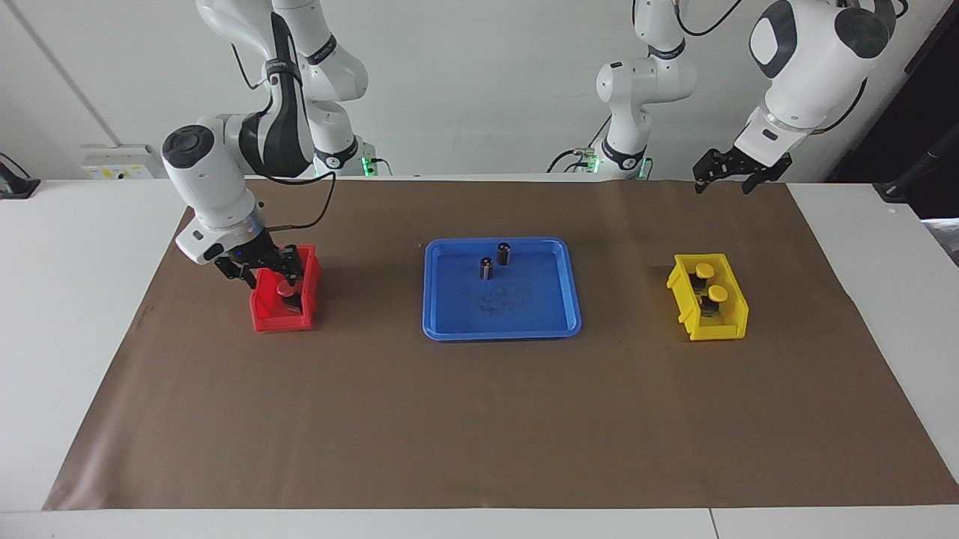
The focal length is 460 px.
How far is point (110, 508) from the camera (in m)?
0.77
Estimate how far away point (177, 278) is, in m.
1.04
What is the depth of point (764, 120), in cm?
67.5
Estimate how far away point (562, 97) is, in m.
1.76
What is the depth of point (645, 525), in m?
0.77
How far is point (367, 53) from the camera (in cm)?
159.4
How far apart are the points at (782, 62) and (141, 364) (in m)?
1.23
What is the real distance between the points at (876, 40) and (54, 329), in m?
1.48
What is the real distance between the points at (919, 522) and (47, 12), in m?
2.53
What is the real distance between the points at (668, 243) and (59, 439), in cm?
131.2
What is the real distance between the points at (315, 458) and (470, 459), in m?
0.28
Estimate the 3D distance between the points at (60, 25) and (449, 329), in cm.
164.4
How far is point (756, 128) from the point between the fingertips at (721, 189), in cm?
21.0
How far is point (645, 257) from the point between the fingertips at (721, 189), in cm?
26.8
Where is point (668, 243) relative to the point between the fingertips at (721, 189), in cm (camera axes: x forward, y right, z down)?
25.5, 0.6, 8.8
